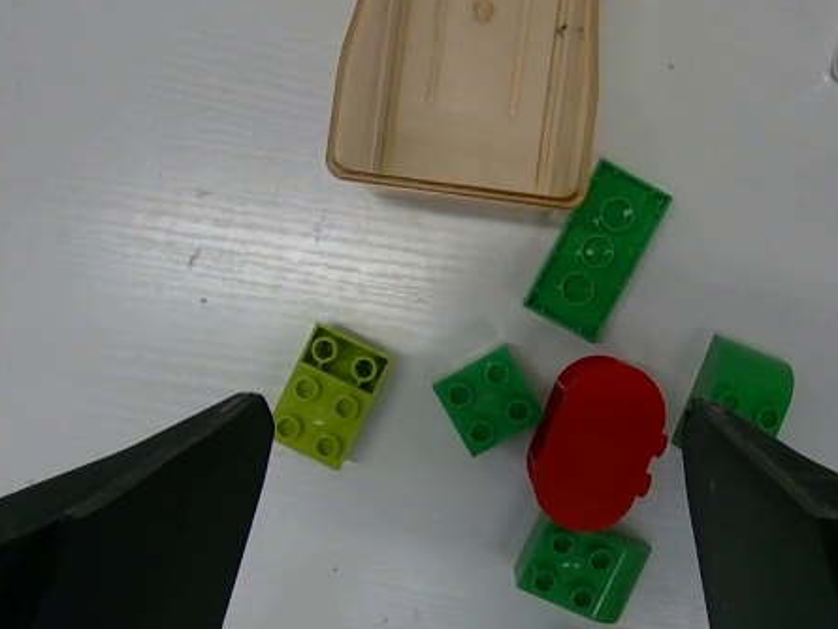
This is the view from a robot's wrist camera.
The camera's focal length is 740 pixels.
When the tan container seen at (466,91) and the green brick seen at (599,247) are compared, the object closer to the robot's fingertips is the green brick.
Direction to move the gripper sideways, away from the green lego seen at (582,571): left.
